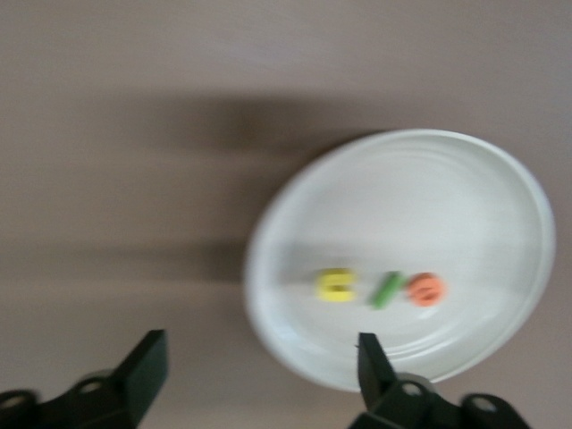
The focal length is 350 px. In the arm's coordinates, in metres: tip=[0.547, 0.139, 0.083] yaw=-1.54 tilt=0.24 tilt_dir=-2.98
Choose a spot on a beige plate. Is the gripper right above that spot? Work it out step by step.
Beige plate: at (465, 206)
Spot straight below the gripper: (267, 270)
Offset right in the picture ≈ 0.134 m
Offset up in the picture ≈ 0.037 m
Picture right, in the arm's axes = (cos(yaw), sin(yaw)) = (cos(-1.54), sin(-1.54)) = (0.031, -1.000)
Picture up, in the arm's axes = (-sin(yaw), cos(yaw)) = (1.000, 0.031)
Move = offset right × picture right + offset up × picture up = 0.134 × (0.031, -1.000) + 0.037 × (1.000, 0.031) = (0.041, -0.133) m
New position = tip + move = (0.547, 0.139) + (0.041, -0.133) = (0.588, 0.006) m
Length of the move = √(0.041² + (-0.133)²) = 0.139 m
Lined up (within 0.02 m)? 0.139 ≥ 0.02, so no
